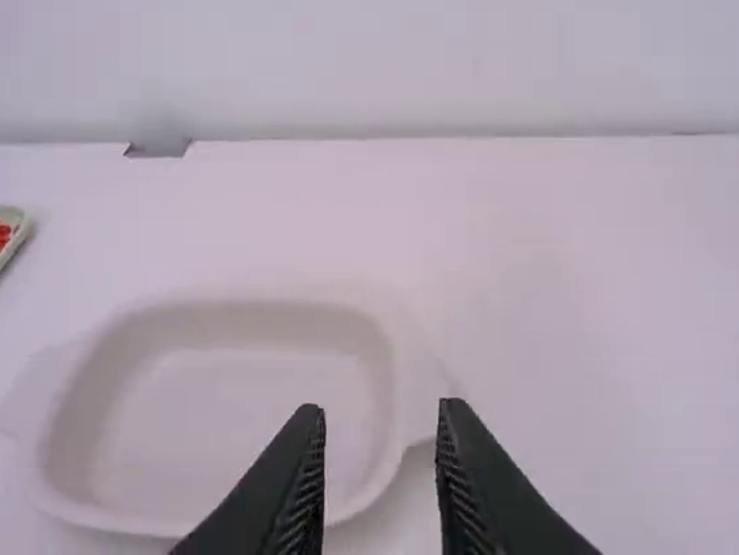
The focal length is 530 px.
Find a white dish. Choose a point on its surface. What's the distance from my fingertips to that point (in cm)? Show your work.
Where the fingertips would meet: pixel (385, 430), depth ~ 9.5 cm
White dish: pixel (204, 316), depth ~ 34.0 cm
Forward = object depth - fingertip depth = 34.0 - 9.5 = 24.5 cm
Right of the fingertips ~ -11.4 cm
Down from the fingertips ~ 1.7 cm
Straight-line distance = sqrt(forward**2 + right**2 + down**2) = sqrt(24.5**2 + (-11.4)**2 + 1.7**2) = 27.1 cm
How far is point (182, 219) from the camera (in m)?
0.46
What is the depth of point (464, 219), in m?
0.46
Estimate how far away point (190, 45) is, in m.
0.52
